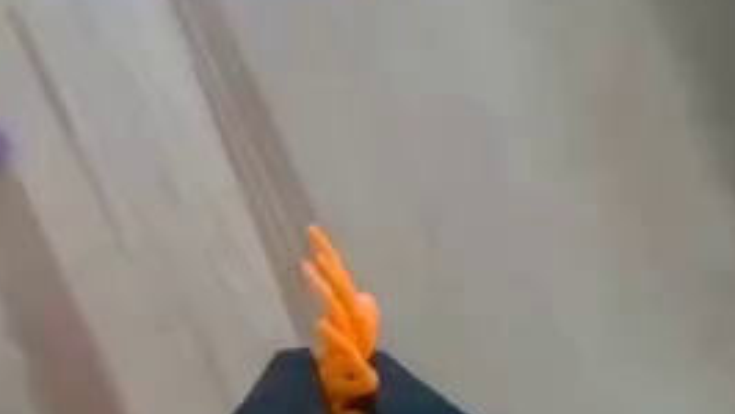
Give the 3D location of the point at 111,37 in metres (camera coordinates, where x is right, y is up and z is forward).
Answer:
(-0.042, 0.028, 0.146)

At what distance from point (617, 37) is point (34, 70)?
0.310ft

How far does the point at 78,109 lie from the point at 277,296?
4.5 cm

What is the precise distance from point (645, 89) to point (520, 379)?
4.9cm

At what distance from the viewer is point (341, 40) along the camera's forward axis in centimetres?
14.7

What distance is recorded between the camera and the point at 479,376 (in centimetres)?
14.4

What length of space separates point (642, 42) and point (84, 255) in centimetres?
9.5

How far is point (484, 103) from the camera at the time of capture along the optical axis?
0.147 metres

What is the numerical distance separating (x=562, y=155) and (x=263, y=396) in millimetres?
75

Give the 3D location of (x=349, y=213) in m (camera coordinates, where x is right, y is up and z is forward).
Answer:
(-0.003, -0.001, 0.145)

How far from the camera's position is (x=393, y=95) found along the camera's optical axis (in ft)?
0.480

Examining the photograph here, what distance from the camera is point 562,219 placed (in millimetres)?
146

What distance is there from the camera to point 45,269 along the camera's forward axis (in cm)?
14.4

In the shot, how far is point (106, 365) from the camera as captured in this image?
143 mm

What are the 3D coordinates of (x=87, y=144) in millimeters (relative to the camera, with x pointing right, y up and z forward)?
(-47, 10, 145)

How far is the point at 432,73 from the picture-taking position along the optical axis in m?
0.147

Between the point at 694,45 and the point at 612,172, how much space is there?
0.024m

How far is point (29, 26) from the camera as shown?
14.6 cm
